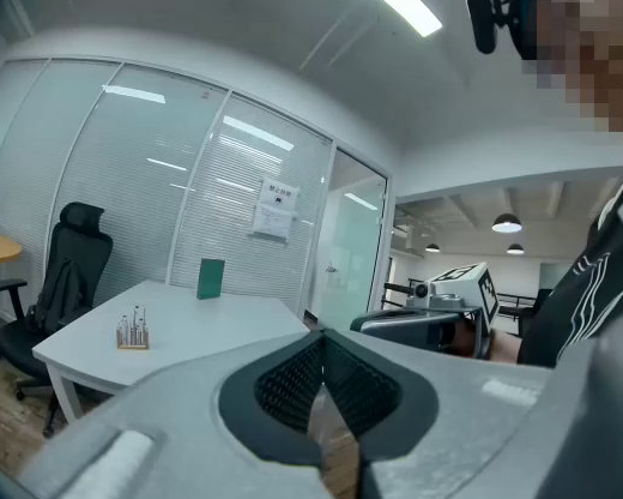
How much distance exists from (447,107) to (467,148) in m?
0.733

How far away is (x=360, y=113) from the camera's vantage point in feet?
6.220

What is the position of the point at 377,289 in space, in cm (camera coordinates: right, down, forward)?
(80.2, 49.6, 209.1)

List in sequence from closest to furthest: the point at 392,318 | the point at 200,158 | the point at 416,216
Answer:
1. the point at 392,318
2. the point at 200,158
3. the point at 416,216

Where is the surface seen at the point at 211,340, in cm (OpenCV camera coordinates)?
(-39.1, 35.2, 62.7)

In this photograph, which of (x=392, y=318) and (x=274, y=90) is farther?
(x=274, y=90)

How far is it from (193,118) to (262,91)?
0.692 m

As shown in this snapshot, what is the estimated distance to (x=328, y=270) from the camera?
5.943 ft

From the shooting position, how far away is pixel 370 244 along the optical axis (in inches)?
83.07

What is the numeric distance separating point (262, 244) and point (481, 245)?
5933 millimetres

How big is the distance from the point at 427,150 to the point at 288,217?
6.717 ft

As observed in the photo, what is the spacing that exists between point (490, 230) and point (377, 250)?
4.745 m

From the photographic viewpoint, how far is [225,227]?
4.331 feet

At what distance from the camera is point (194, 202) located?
1.204m

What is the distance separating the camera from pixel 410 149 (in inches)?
85.32

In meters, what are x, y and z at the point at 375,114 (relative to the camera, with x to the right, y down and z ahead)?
(0.848, -1.840, 2.005)

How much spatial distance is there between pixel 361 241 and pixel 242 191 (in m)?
1.359

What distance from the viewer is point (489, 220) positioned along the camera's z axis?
3932 mm

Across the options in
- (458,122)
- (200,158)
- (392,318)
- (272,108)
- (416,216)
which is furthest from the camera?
(416,216)

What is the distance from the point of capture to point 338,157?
1.839 metres

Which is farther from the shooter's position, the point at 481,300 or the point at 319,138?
the point at 319,138

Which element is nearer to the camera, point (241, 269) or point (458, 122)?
point (241, 269)

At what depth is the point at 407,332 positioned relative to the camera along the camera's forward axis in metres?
0.132
